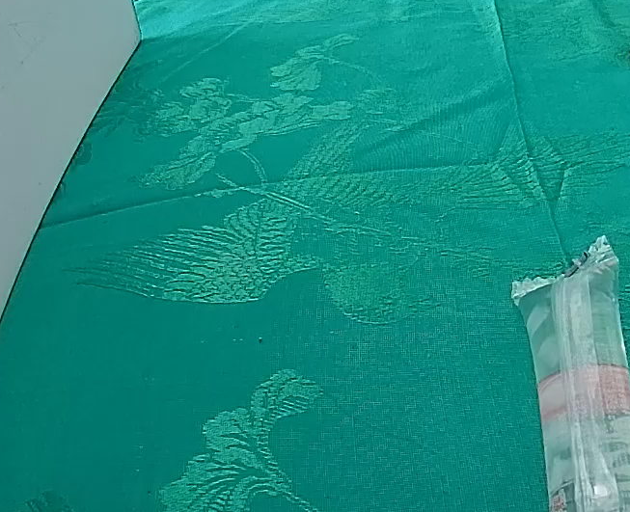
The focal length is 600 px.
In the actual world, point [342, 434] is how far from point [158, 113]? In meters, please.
0.172 m
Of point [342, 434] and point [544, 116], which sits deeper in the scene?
Point [544, 116]
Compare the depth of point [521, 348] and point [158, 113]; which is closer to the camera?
Point [521, 348]
